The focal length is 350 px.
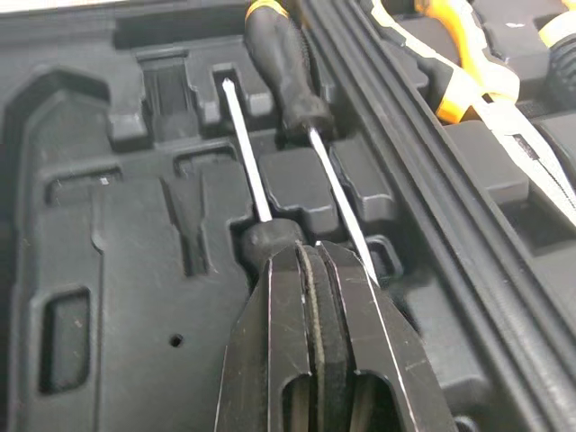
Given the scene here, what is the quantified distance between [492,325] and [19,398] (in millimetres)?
132

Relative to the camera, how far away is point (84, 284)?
115 mm

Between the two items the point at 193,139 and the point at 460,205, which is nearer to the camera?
the point at 460,205

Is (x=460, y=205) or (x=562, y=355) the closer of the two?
(x=562, y=355)

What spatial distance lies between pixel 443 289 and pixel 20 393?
0.124 meters

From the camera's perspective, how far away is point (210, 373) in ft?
0.304

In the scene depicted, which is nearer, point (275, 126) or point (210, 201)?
point (210, 201)

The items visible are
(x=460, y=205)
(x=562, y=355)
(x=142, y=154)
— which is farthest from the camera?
(x=142, y=154)

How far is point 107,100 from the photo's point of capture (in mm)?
155

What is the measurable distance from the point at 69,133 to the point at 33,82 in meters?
0.029

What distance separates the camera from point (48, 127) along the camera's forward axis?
149mm

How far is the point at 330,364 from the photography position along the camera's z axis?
6.0cm

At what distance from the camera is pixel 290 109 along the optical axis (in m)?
0.143

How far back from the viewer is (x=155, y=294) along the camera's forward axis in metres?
0.104

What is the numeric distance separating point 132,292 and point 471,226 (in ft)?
0.348

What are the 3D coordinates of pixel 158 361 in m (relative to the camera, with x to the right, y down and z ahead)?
(-0.035, 0.039, 0.094)

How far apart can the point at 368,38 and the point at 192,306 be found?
0.137 metres

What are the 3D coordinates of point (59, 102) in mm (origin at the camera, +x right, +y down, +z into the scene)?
(-102, -52, 156)

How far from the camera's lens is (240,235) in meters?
0.118

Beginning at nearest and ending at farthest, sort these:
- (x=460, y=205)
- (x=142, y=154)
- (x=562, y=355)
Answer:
(x=562, y=355), (x=460, y=205), (x=142, y=154)

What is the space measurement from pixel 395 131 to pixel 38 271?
0.134 meters

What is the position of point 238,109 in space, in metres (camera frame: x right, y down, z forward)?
(-0.021, -0.045, 0.145)

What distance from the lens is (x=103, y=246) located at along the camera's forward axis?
11.0cm
